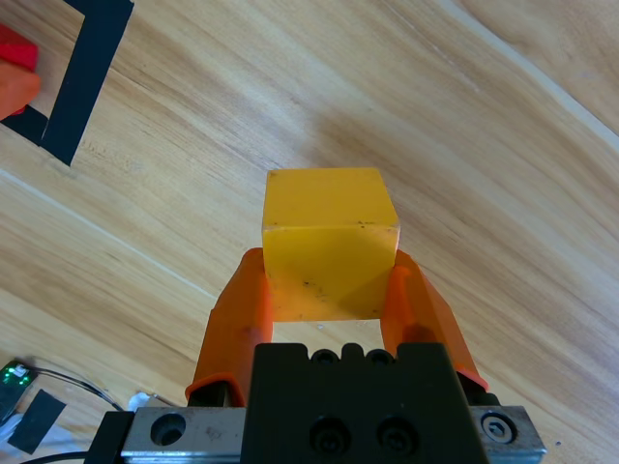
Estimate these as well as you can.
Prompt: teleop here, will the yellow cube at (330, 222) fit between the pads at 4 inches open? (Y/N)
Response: Y

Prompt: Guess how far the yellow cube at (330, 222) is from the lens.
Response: The depth is 11.7 centimeters.

